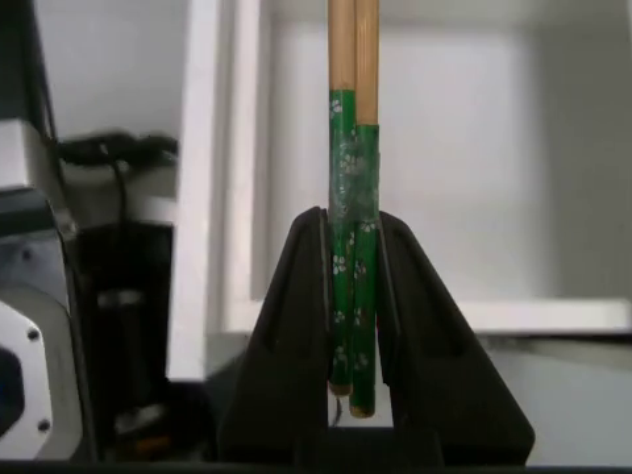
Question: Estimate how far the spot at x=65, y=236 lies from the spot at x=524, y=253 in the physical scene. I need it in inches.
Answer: 16.1 inches

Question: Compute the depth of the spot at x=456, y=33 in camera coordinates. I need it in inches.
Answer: 17.2 inches

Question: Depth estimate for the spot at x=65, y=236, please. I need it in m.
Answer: 0.344 metres

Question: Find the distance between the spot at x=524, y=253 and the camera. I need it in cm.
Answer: 41.5 centimetres

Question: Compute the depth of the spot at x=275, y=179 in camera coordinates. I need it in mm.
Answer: 409 millimetres

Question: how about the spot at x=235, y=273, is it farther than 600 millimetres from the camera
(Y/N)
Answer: N

